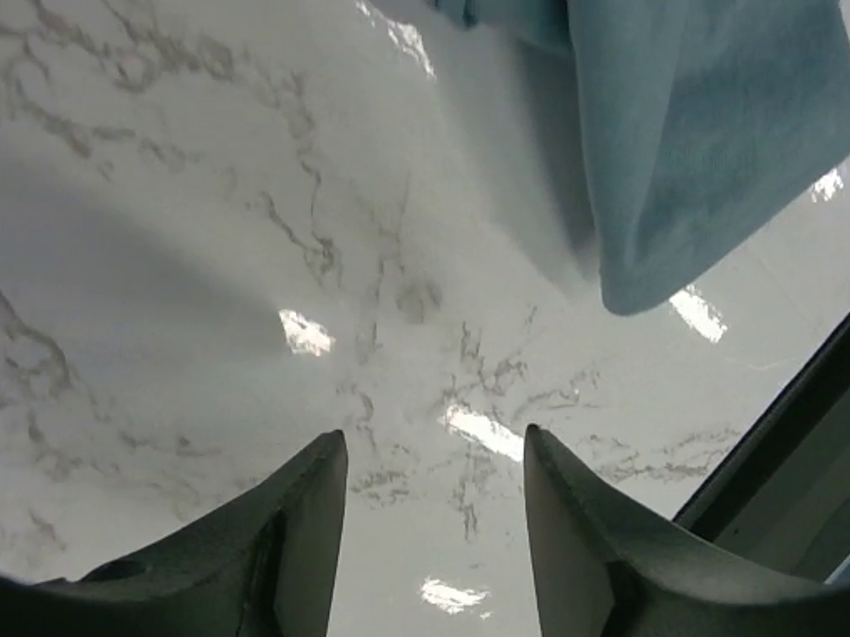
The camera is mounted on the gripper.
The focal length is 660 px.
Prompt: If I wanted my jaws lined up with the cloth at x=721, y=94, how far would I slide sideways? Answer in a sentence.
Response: That's 3 in right.

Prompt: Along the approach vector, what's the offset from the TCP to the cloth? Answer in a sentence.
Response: I'd say 3 in.

